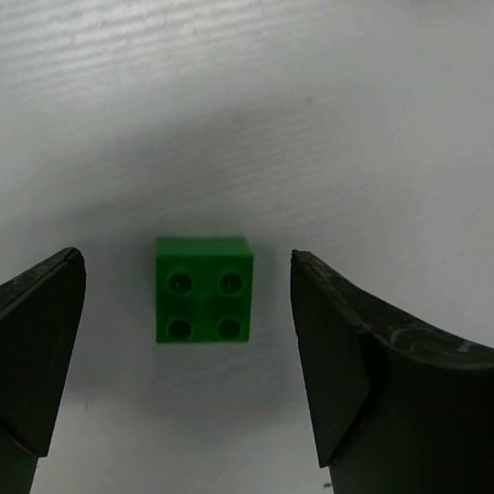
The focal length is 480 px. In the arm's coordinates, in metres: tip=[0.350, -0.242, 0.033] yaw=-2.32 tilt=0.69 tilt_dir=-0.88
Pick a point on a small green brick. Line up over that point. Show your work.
Small green brick: pixel (205, 272)
Going straight down, the gripper lands at: (185, 257)
Gap right in the picture ~ 0.007 m
Gap up in the picture ~ -0.004 m
Picture right, in the arm's axes = (cos(yaw), sin(yaw)) = (cos(-2.32), sin(-2.32)) = (-0.681, -0.732)
Picture up, in the arm's axes = (-sin(yaw), cos(yaw)) = (0.732, -0.681)
Move = gap right * picture right + gap up * picture up = 0.007 * (-0.681, -0.732) + (-0.004) * (0.732, -0.681) = (-0.008, -0.002) m
Goal = tip + move = (0.350, -0.242) + (-0.008, -0.002) = (0.342, -0.244) m
Length of the move = sqrt((-0.008)**2 + (-0.002)**2) = 0.008 m
Lined up before the move (within 0.02 m)? 0.008 < 0.02, so yes
